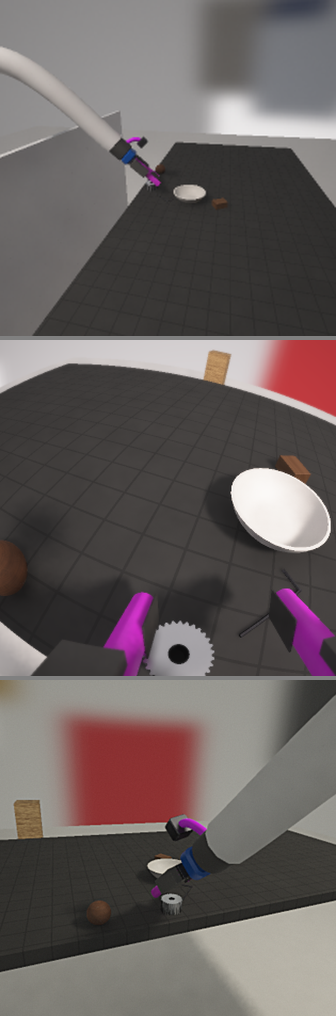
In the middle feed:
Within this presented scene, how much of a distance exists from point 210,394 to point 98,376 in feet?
0.928

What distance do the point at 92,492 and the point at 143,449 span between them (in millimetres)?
91

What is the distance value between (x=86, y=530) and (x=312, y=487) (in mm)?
267

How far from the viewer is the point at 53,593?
14.6cm

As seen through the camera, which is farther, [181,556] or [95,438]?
[95,438]

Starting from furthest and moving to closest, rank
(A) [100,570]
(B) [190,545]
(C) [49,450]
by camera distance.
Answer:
(C) [49,450] > (B) [190,545] > (A) [100,570]

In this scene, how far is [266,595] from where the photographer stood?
0.509 ft

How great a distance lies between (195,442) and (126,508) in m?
0.144

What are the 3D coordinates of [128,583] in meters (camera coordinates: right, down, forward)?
(-0.029, 0.054, 0.158)

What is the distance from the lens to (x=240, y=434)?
325 mm

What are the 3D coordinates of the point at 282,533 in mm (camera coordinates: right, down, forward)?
(105, 24, 193)

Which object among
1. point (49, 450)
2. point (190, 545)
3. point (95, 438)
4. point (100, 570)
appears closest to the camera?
point (100, 570)

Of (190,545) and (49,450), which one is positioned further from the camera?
(49,450)

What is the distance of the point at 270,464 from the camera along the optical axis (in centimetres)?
27.7

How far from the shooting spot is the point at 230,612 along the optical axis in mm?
146

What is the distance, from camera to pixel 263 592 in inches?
6.19

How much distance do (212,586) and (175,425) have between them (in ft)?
0.797

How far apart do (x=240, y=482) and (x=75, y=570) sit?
0.534 ft

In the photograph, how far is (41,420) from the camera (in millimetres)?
319

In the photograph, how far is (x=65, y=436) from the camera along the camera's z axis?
28.6 cm

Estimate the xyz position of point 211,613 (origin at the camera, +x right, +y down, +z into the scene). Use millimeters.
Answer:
(29, 74, 146)

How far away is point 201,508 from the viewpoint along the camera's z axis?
0.698 feet
